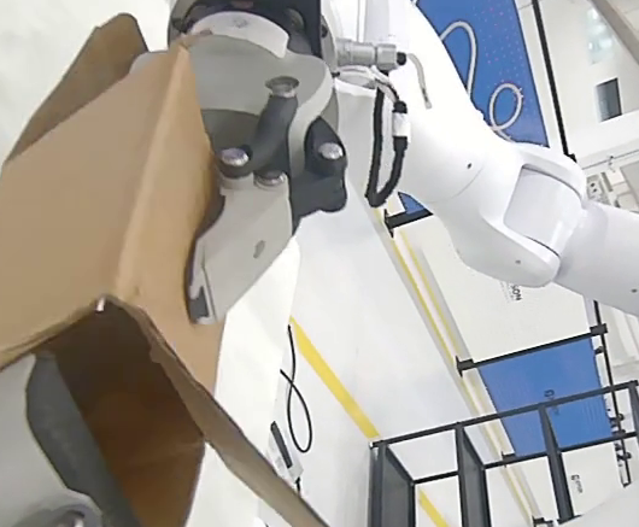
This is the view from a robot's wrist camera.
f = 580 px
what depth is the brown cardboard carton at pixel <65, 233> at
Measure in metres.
0.129 metres.

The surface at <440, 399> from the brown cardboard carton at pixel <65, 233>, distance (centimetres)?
360.3 centimetres.

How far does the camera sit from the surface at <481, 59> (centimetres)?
303.0 centimetres.

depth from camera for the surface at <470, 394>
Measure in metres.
3.923 metres.

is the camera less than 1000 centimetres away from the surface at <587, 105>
Yes.

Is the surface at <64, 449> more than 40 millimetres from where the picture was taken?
Yes.

